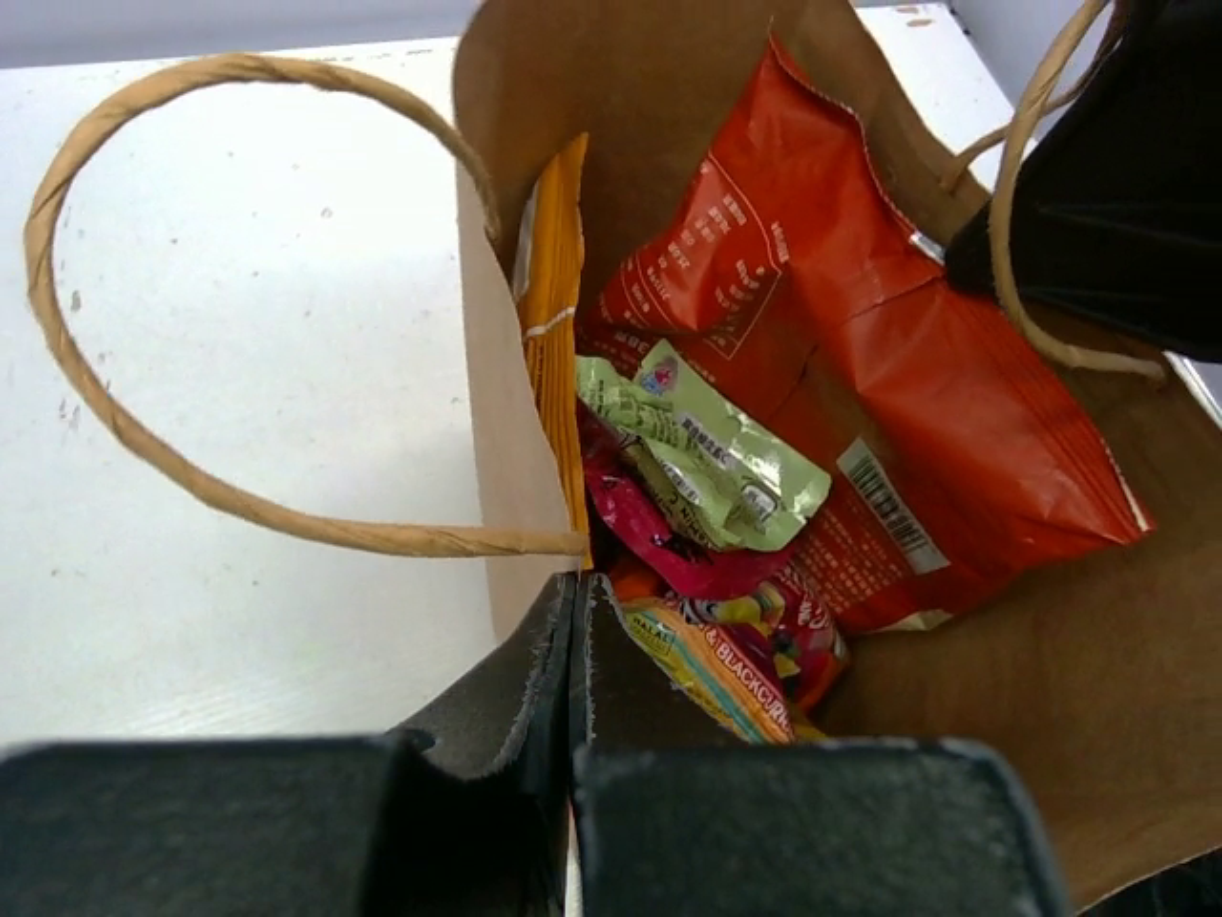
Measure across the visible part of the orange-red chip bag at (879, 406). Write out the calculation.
Physical size ≈ 15.5 cm
Opposite edges: (686, 199), (1029, 567)
Size in the image = √((1029 − 686)² + (567 − 199)²) = 503 px
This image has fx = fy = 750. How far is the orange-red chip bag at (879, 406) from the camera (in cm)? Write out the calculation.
Depth = focal length × physical size / size in the image = 750 × 15.5 / 503 = 23.1 cm
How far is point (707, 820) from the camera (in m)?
0.031
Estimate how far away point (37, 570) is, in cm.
39.1
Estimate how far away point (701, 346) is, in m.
0.266
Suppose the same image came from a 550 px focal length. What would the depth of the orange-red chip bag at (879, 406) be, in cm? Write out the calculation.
Depth = focal length × physical size / size in the image = 550 × 15.5 / 503 = 16.9 cm
